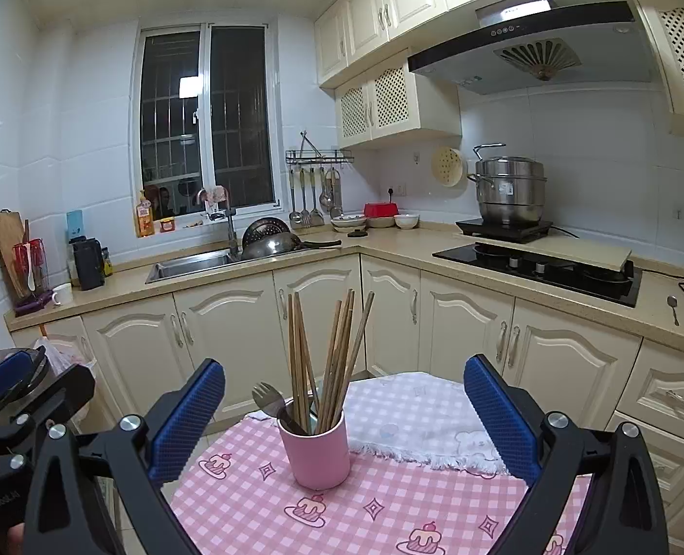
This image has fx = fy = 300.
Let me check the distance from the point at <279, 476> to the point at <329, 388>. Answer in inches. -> 6.3 inches
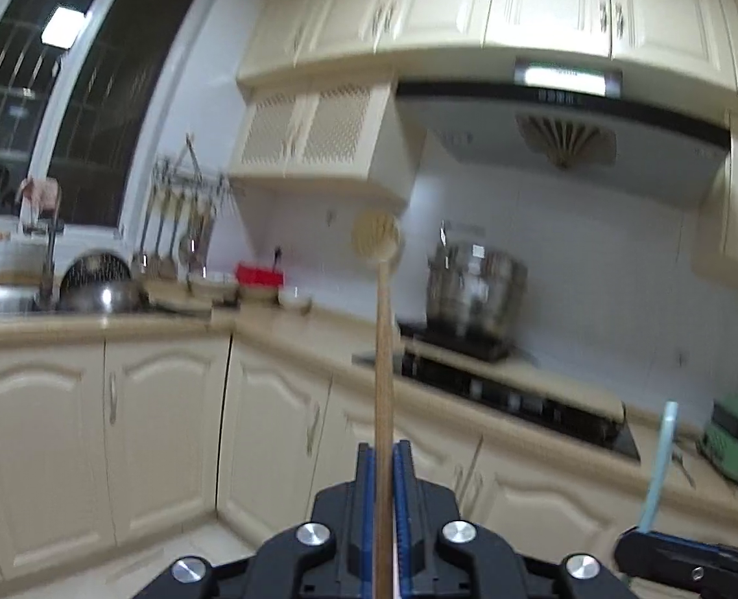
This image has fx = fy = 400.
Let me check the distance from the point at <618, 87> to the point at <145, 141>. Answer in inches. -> 65.3 inches
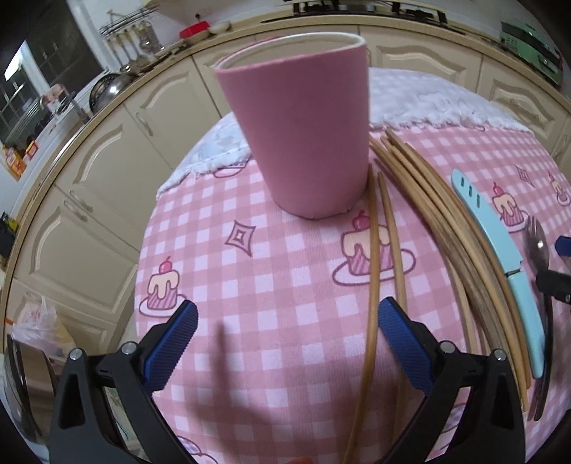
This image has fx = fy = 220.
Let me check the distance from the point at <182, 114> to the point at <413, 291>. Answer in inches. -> 46.0 inches
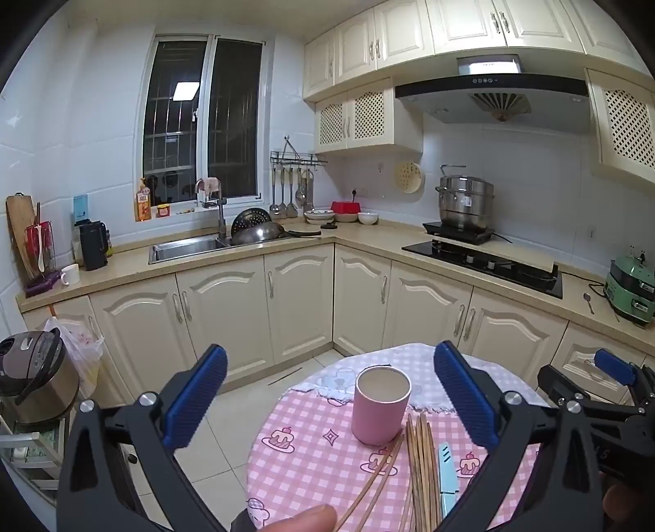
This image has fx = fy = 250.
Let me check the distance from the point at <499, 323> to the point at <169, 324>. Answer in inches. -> 53.2 inches
